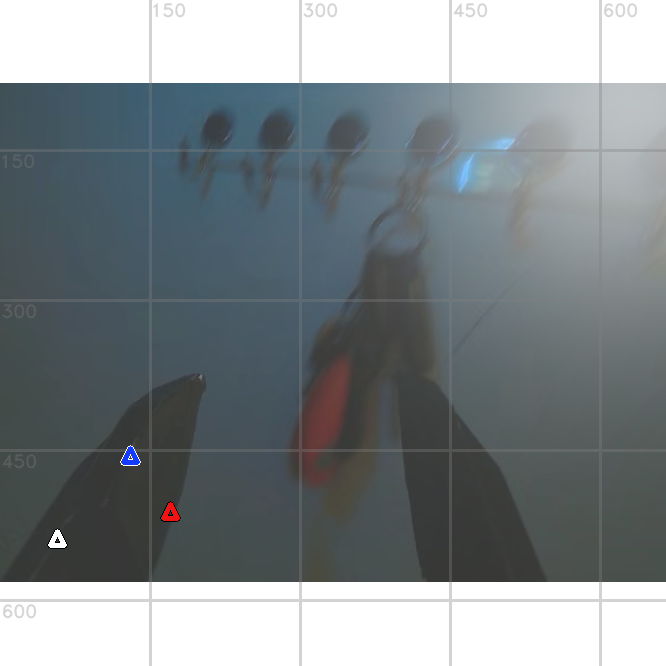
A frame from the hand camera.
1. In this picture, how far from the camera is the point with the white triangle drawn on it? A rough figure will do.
approx. 0.06 m
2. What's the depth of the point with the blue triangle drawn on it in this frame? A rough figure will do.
approx. 0.07 m
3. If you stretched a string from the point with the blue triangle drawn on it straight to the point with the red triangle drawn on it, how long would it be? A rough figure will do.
approx. 0.02 m
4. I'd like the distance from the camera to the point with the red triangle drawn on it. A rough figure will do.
approx. 0.09 m
